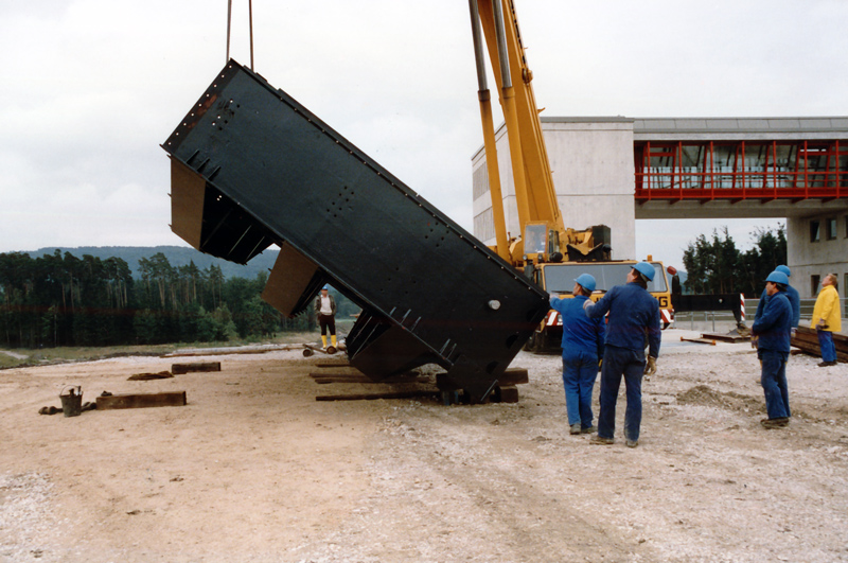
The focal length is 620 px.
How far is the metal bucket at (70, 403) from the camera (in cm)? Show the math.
Edges: (71, 385), (70, 416)
True size ≈ 36.0 cm
Size in pixels = √((71 - 70)² + (416 - 385)²) = 31 px
Distance = focal length × true size / size in pixels = 620 × 36.0 / 31 = 720.0 cm
